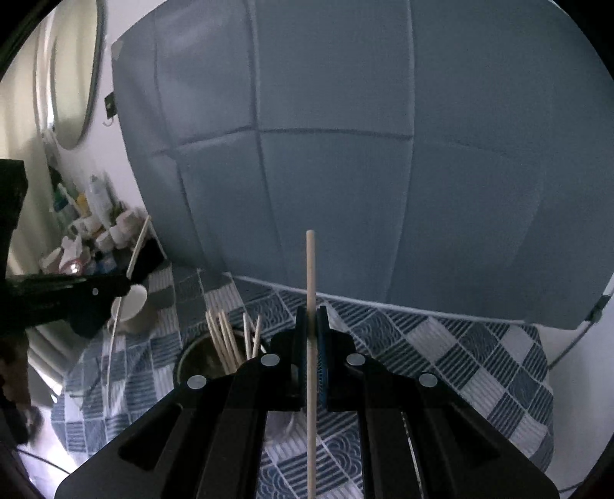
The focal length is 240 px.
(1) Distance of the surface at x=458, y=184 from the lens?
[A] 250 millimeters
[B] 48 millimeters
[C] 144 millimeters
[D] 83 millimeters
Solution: [A]
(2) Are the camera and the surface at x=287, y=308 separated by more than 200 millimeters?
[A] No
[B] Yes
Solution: [B]
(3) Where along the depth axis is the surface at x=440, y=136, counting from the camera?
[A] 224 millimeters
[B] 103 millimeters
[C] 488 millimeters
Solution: [A]
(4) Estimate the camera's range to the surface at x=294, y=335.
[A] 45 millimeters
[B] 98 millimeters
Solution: [B]
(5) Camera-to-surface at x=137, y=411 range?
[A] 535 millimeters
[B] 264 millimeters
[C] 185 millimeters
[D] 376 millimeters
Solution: [B]
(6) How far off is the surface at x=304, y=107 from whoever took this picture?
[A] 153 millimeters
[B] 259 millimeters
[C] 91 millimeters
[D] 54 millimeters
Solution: [B]
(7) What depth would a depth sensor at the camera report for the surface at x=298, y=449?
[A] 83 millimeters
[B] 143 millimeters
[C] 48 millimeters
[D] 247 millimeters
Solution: [D]
